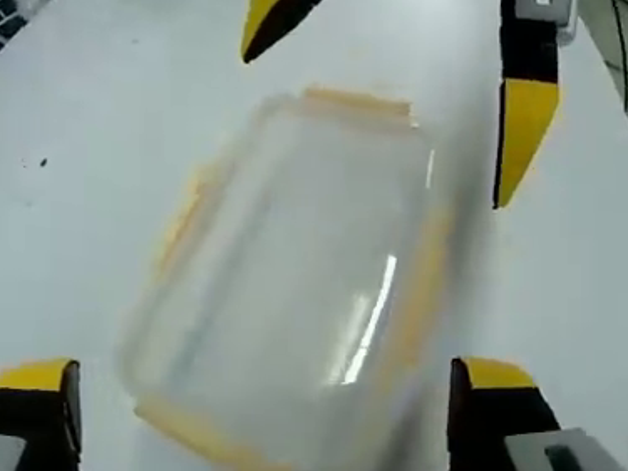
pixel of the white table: (7,212)
